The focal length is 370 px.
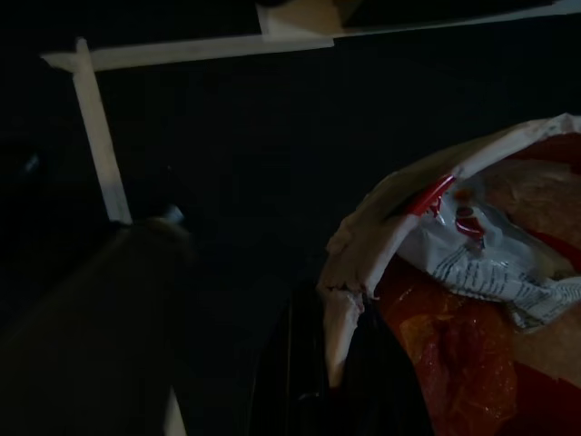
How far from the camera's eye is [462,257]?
115 millimetres

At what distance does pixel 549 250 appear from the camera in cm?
13.5

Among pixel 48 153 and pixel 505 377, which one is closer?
pixel 505 377

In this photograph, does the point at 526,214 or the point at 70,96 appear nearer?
the point at 526,214

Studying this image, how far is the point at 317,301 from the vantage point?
8.0 centimetres

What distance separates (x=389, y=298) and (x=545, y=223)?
6.7 cm

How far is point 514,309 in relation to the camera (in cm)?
14.1

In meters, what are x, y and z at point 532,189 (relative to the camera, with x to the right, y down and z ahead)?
(0.085, -0.008, 0.130)

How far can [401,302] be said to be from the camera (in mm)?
121

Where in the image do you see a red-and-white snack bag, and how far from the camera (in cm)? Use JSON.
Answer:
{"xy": [472, 299], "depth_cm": 13.5}

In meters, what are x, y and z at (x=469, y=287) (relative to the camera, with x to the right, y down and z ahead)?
(0.059, 0.025, 0.122)

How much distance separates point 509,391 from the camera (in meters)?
0.134

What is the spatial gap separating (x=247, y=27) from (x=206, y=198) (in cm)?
31.8

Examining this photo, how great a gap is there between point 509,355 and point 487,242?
0.163ft

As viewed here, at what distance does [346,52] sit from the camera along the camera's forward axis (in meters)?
0.711

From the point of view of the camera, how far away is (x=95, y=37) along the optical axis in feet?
2.024

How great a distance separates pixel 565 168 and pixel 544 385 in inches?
3.26
